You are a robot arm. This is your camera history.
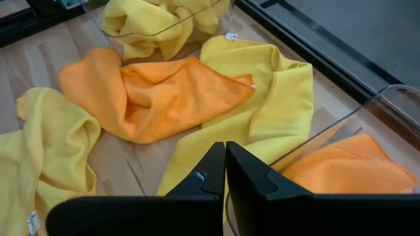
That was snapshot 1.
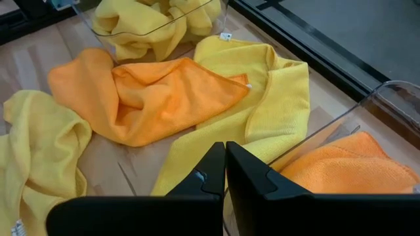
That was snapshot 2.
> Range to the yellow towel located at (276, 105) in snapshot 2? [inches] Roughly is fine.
Along the camera's viewing axis, the yellow towel located at (276, 105) in snapshot 2 is 13 in out.
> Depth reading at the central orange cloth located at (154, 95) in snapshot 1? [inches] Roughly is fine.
The central orange cloth located at (154, 95) in snapshot 1 lies at roughly 12 in from the camera.
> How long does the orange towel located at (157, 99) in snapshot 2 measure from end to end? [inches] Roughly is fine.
Tip to tip, the orange towel located at (157, 99) in snapshot 2 measures about 11 in.
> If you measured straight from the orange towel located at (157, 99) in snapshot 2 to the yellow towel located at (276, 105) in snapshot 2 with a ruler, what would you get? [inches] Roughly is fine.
The segment joining the orange towel located at (157, 99) in snapshot 2 and the yellow towel located at (276, 105) in snapshot 2 has a length of 7 in.
